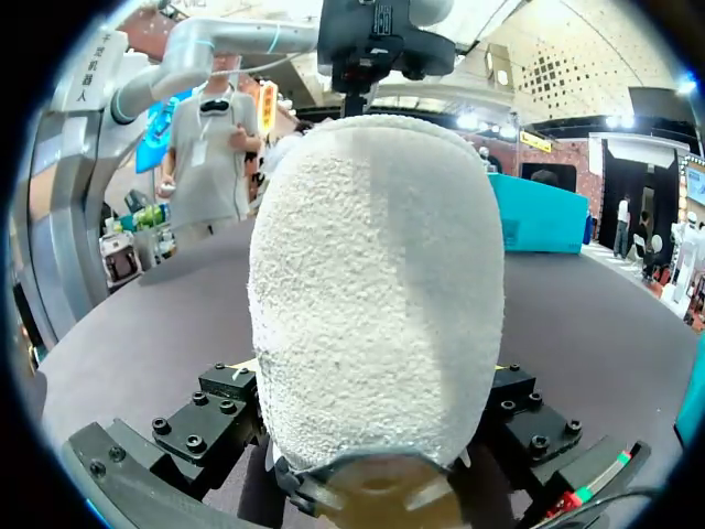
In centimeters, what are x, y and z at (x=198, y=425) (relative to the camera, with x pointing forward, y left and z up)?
(4.2, 4.9, -4.5)

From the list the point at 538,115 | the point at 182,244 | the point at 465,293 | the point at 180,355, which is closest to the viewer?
the point at 465,293

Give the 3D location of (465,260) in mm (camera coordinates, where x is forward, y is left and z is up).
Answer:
(55, -25, 3)

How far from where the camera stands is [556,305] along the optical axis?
199mm

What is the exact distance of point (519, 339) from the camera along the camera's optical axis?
0.157m

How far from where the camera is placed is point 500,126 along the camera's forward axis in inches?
180.46

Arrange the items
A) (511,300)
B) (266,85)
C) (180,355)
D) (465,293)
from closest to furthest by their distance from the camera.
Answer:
1. (465,293)
2. (180,355)
3. (511,300)
4. (266,85)

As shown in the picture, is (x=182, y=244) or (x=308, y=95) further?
(x=308, y=95)

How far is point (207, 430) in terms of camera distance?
0.041 m

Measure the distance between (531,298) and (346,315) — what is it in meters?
0.256

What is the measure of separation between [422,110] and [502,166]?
8.651ft

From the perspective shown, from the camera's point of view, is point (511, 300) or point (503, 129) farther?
point (503, 129)

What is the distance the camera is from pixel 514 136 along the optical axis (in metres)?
4.554

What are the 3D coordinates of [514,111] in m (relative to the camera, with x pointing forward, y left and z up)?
(4.267, -4.018, 4.357)

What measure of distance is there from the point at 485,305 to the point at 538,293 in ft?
0.808

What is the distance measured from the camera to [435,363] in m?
0.051

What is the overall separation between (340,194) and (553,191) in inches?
19.10

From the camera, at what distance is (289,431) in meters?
0.051

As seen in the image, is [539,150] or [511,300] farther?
[539,150]

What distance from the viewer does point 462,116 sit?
4.835m

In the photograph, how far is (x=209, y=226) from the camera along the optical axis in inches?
33.57

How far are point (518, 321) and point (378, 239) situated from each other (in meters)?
0.196

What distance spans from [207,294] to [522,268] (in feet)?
1.436
